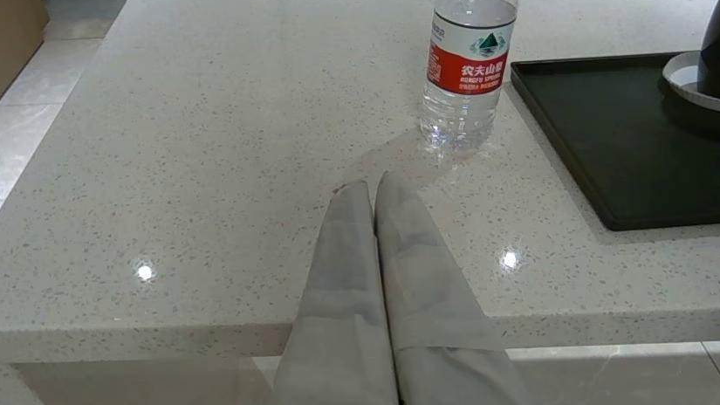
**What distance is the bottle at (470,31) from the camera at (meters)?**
0.436 m

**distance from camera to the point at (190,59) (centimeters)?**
61.3 cm

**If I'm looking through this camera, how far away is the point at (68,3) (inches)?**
100.0 in

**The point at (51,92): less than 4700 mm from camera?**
yes

